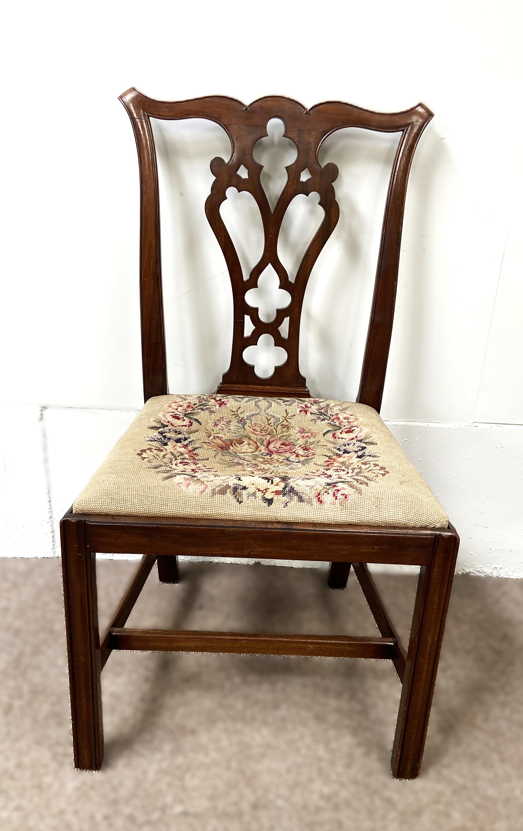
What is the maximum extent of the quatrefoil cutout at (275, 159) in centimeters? 16
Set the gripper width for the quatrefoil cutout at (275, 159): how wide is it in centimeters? 7
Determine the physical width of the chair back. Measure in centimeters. 49
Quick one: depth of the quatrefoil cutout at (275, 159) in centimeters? 140
